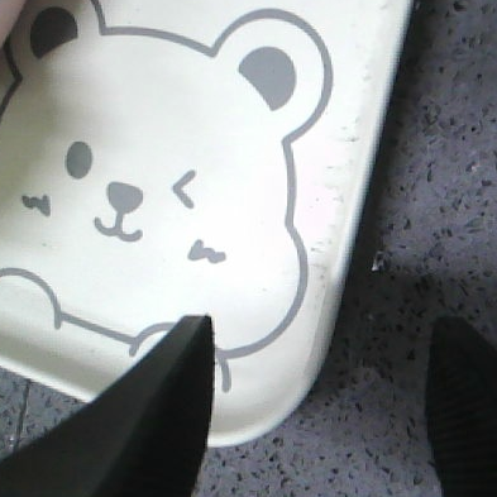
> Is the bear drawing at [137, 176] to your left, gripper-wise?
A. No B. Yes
B
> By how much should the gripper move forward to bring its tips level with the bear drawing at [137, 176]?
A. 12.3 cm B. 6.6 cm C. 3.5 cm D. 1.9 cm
B
